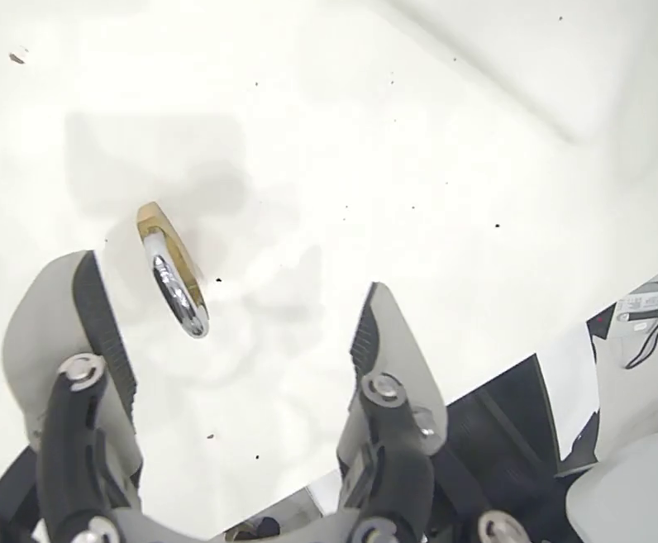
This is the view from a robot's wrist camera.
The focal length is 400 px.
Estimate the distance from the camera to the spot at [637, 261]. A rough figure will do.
The spot at [637, 261] sits about 0.28 m away.
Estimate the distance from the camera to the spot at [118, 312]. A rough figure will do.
The spot at [118, 312] sits about 0.17 m away.
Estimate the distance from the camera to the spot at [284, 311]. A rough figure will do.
The spot at [284, 311] sits about 0.20 m away.
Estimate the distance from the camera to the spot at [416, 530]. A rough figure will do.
The spot at [416, 530] sits about 0.07 m away.
